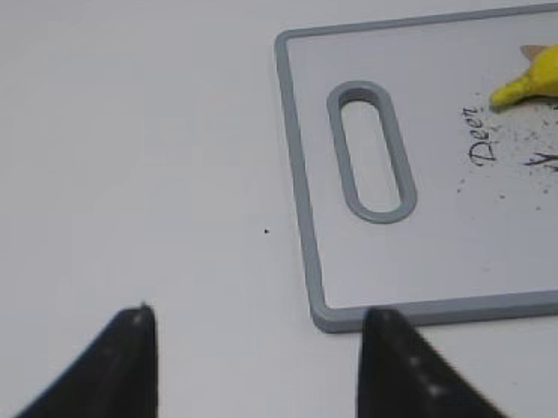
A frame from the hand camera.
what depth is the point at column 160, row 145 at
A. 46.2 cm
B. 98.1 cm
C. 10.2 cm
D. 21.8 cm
A. 46.2 cm
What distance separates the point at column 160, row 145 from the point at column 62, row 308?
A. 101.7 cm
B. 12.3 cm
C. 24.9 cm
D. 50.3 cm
B. 12.3 cm
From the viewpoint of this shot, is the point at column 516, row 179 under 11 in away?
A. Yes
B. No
B. No
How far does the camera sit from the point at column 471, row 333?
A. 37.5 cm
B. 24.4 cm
A. 37.5 cm
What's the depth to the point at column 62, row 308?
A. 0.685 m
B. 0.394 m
B. 0.394 m
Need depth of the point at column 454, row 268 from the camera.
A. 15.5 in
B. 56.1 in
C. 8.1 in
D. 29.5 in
A. 15.5 in
